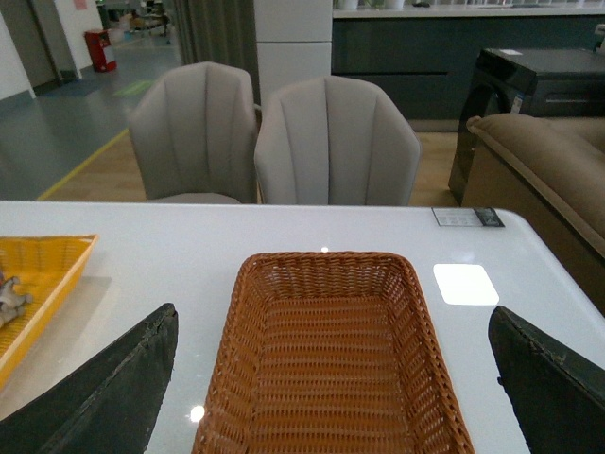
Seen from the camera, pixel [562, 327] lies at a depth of 54.3 cm.
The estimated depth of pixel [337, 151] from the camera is 110.8 cm.
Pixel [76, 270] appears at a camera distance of 54.6 cm.
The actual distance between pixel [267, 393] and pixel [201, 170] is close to 115.3 cm.
